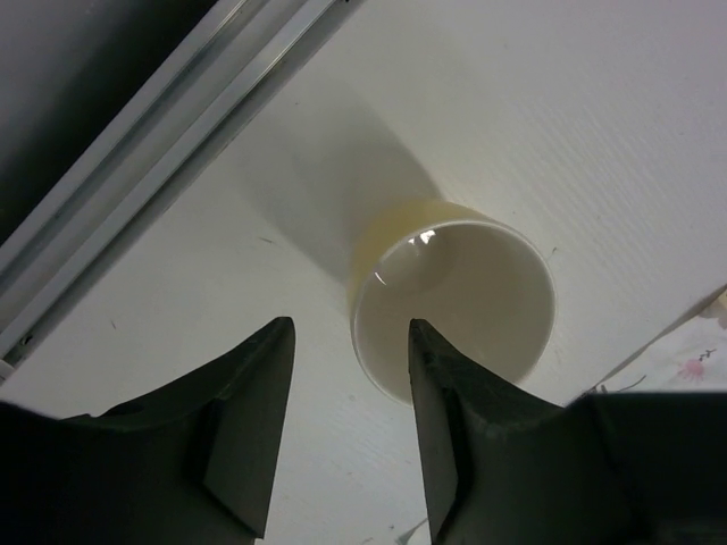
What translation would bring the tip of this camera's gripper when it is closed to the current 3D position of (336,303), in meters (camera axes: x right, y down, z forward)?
(-0.012, -0.001, 0.121)

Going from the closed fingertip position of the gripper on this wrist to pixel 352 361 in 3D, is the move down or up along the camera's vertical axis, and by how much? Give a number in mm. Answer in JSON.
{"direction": "down", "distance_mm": 37}

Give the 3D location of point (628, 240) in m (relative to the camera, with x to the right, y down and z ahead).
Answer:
(0.163, -0.024, 0.274)

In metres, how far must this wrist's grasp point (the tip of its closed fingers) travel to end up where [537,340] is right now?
0.082

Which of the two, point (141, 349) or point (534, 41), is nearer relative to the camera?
point (534, 41)

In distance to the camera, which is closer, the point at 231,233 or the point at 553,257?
the point at 231,233

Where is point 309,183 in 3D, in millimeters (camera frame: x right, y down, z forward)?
(-32, -53, 248)

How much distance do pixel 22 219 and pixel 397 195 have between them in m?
0.233

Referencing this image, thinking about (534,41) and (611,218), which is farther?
(611,218)

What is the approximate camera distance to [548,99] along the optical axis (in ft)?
0.804

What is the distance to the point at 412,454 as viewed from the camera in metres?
0.310

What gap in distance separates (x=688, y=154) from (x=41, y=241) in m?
0.384

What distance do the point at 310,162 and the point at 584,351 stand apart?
0.216 metres

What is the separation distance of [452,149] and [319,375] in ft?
0.525

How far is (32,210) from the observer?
0.274 meters

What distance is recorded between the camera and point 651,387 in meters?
0.308

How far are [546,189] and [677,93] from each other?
0.292 ft

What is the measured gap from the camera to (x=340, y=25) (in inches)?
8.92

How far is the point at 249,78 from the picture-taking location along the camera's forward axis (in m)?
0.232

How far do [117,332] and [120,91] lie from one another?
14.2 cm

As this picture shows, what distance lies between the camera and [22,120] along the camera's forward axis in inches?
9.54

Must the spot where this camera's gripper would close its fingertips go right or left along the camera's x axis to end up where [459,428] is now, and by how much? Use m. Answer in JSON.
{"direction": "right", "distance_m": 0.020}

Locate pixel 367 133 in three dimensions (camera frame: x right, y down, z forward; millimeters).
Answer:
(0, -79, 243)

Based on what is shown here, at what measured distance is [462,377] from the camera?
0.299 ft

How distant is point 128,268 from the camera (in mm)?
253
